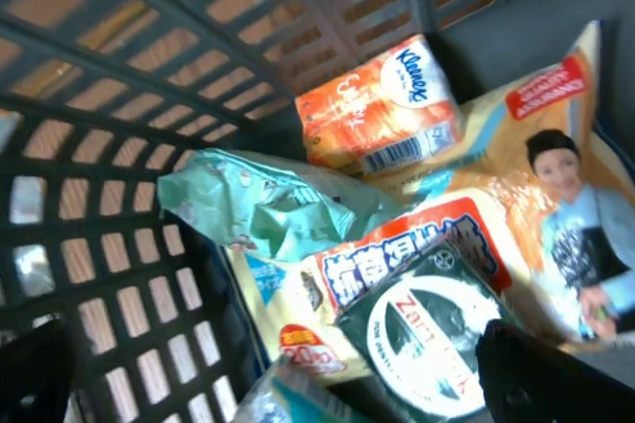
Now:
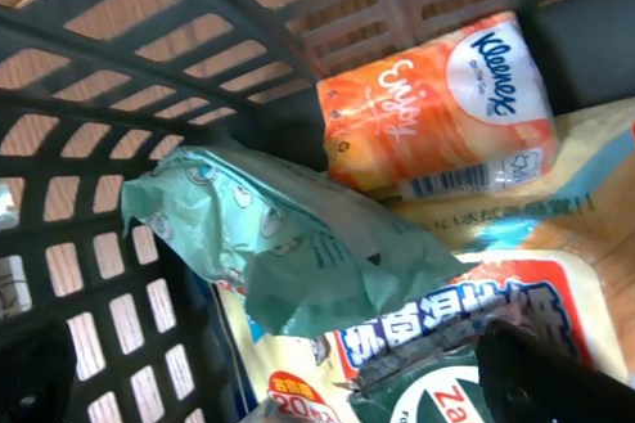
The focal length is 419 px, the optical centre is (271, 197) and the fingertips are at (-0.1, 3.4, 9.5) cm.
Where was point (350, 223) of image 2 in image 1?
[318, 181]
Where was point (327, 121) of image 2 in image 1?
[304, 124]
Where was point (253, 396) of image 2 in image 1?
[268, 358]
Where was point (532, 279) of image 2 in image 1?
[458, 214]
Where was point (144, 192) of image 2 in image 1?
[174, 184]
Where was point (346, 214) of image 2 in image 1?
[317, 175]
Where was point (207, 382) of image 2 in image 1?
[230, 353]
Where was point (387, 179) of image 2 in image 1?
[349, 157]
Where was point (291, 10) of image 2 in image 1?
[266, 45]
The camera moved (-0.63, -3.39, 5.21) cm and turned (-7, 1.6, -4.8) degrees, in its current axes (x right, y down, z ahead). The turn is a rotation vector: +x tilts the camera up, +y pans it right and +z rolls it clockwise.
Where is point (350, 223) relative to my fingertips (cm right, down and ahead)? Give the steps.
In image 1: (318, 181)
Lens distortion: small
Without the rotation = (318, 181) rotated by (7, -1.6, 4.8) degrees = (310, 133)
Shift in y = 133 - 223 = -90 px
Pixels from centre = 133 - 197 = -64 px
Depth = (focal length * move down - pixels from centre * move ahead) / shift = (419 * (-3.39) - (-64) * 5.21) / (-90) = (-1420.41 - (-333.44)) / (-90) = -1086.97 / (-90) = 12.1 cm
Right of the camera = (x - centre x) * depth / focal length = (350 - 271) * 12.1 / 419 = 2.3 cm
Down from the camera = (y - centre y) * depth / focal length = (223 - 197) * 12.1 / 419 = 0.8 cm
From the fingertips = (right, down, depth) - fingertips = (2.3, 0.8, 12.1) - (-0.1, 3.4, 9.5) = (2.4, -2.6, 2.6) cm
If I closed now, would that point be between the fingertips? no
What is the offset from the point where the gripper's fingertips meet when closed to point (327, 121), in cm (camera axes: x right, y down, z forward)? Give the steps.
In image 1: (304, 124)
Lens distortion: small
Without the rotation = (304, 124) rotated by (7, -1.6, 4.8) degrees = (301, 73)
Shift in y = 73 - 121 = -48 px
Pixels from centre = 73 - 197 = -124 px
Depth = (focal length * move down - pixels from centre * move ahead) / shift = (419 * (-3.39) - (-124) * 5.21) / (-48) = (-1420.41 - (-646.04)) / (-48) = -774.37 / (-48) = 16.1 cm
Right of the camera = (x - centre x) * depth / focal length = (327 - 271) * 16.1 / 419 = 2.2 cm
Down from the camera = (y - centre y) * depth / focal length = (121 - 197) * 16.1 / 419 = -2.9 cm
From the fingertips = (right, down, depth) - fingertips = (2.2, -2.9, 16.1) - (-0.1, 3.4, 9.5) = (2.3, -6.3, 6.6) cm
If I closed now, would that point be between the fingertips? no
